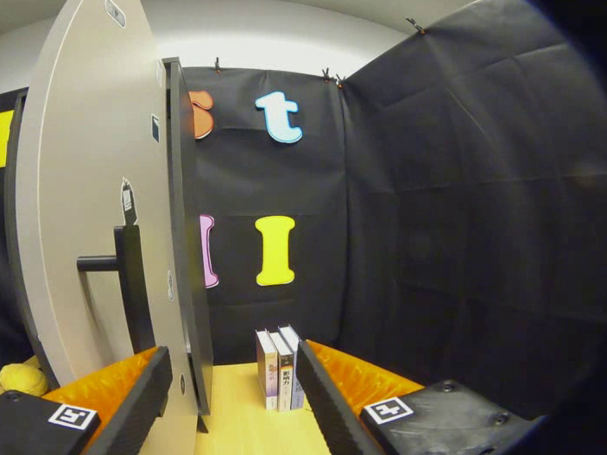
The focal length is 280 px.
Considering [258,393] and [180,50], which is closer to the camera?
[258,393]

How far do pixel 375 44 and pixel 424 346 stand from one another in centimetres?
185.5

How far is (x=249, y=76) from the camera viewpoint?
0.991 meters

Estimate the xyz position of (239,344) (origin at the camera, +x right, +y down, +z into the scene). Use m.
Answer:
(-0.222, 0.522, 0.974)

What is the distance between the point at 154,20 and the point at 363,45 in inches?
47.08

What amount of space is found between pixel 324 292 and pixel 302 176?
1.717 ft

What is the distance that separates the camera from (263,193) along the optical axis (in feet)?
3.273

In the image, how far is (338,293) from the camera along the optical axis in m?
1.120

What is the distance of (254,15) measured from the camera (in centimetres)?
108.5

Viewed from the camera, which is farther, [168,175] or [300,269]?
[300,269]

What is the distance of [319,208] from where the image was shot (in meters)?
1.083

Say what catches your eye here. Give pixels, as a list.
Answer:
- door (84, 189)

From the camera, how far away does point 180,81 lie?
0.409 metres

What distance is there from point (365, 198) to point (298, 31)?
1.085 m

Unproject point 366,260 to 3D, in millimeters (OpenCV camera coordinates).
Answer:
(246, 140, 1042)

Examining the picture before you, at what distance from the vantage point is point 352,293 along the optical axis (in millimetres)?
1092

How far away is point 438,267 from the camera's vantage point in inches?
31.04

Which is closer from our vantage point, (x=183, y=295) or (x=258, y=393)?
(x=183, y=295)
